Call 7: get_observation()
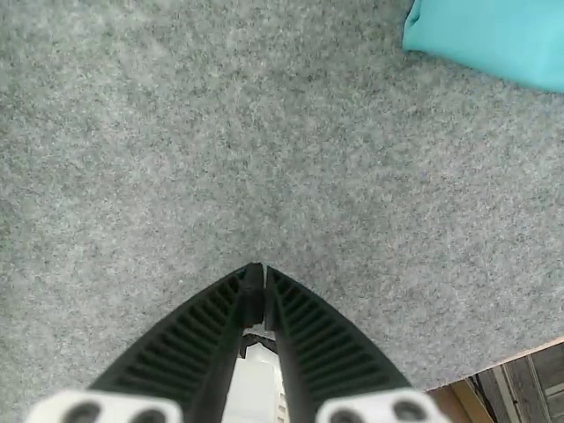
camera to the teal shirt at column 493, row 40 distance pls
About 19.0 centimeters

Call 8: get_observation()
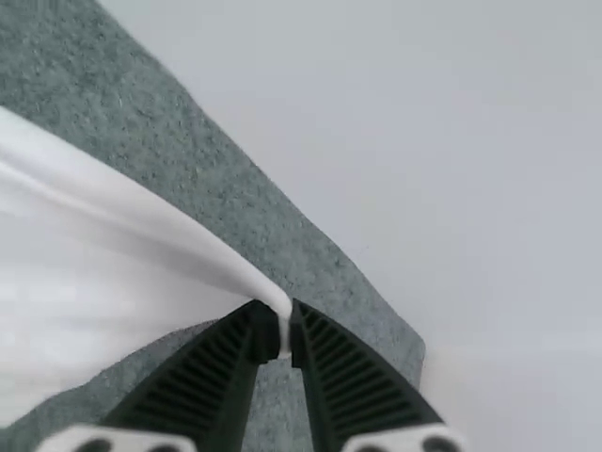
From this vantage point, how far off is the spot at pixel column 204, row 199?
About 29.7 centimeters

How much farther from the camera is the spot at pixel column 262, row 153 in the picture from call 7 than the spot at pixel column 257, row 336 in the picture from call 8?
10.6 centimeters

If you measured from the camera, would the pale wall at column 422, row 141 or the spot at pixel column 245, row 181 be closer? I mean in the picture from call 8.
The pale wall at column 422, row 141

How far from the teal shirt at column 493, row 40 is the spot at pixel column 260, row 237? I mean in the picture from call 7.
About 15.7 centimeters

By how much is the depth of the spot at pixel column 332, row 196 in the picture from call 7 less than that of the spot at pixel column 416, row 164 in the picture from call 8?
6.4 centimeters

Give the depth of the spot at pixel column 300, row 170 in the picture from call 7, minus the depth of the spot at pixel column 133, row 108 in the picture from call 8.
-4.2 centimeters

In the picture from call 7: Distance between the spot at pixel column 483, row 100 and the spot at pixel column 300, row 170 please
About 10.5 centimeters

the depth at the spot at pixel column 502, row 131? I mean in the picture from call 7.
About 22.0 centimeters

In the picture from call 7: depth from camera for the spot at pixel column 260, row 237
About 23.5 centimeters

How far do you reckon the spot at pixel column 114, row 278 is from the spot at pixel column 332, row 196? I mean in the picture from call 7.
About 14.1 centimeters

